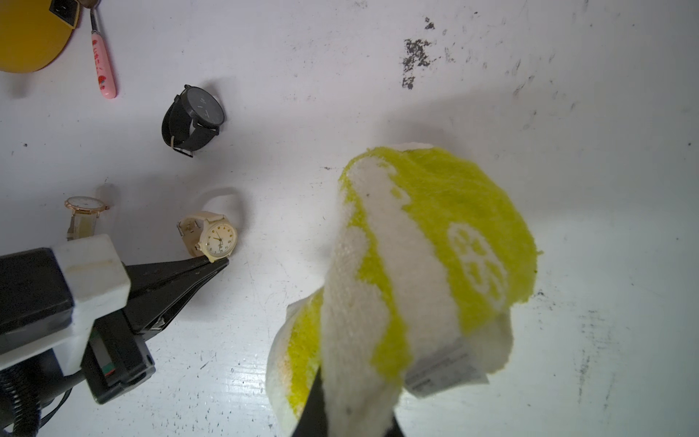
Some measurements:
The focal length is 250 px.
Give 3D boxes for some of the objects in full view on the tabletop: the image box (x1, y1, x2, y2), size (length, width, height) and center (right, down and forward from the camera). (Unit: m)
- black wristwatch: [162, 85, 225, 157], [0.065, 0.057, 0.040], [-0.165, -0.091, 0.251] m

